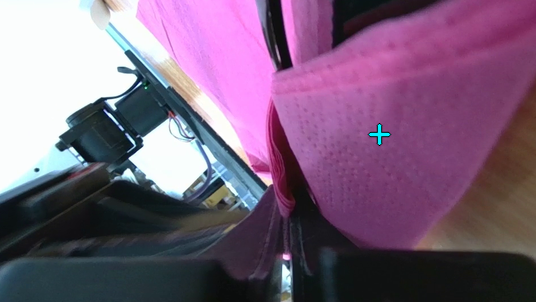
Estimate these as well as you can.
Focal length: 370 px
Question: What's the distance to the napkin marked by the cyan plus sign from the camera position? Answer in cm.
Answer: Around 6.5 centimetres.

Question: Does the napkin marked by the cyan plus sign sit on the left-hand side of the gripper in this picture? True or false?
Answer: False

